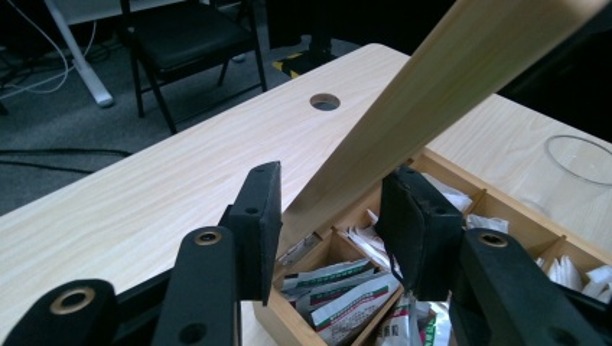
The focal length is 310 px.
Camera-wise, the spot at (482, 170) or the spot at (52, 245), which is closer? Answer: the spot at (52, 245)
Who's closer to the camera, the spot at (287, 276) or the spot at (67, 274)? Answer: the spot at (287, 276)
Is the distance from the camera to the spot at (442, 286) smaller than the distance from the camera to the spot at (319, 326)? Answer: yes
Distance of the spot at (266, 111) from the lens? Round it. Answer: 49 centimeters
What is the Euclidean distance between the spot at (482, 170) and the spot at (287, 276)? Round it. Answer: 33 centimeters
